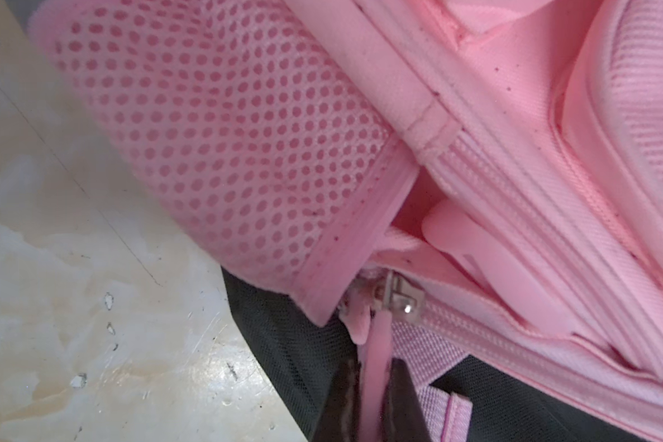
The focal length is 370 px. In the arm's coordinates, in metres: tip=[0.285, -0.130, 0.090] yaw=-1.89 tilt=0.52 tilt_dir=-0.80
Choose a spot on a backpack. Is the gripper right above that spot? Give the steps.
Backpack: at (501, 99)
Spot straight below the gripper: (361, 385)
Gap right in the image ~ 0.032 m
Gap up in the image ~ 0.066 m
Image right, in the arm's axes = (cos(yaw), sin(yaw)) = (cos(-1.89), sin(-1.89)) = (-0.314, -0.949)
Image up, in the arm's axes = (-sin(yaw), cos(yaw)) = (0.949, -0.314)
Move = gap right * image right + gap up * image up = 0.032 * (-0.314, -0.949) + 0.066 * (0.949, -0.314) = (0.053, -0.051) m
New position = tip + move = (0.285, -0.130) + (0.053, -0.051) = (0.338, -0.181) m
Distance to move = sqrt(0.053**2 + (-0.051)**2) = 0.074 m
Lined up (within 0.02 m)? 0.074 >= 0.02, so no
